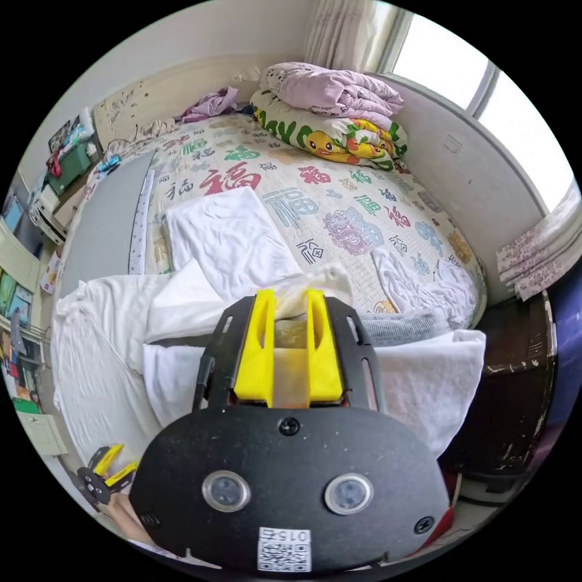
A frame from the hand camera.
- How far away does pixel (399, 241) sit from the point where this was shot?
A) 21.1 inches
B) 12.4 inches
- A
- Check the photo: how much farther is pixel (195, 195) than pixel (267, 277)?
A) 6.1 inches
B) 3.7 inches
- B
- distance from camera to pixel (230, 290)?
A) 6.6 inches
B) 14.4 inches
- B
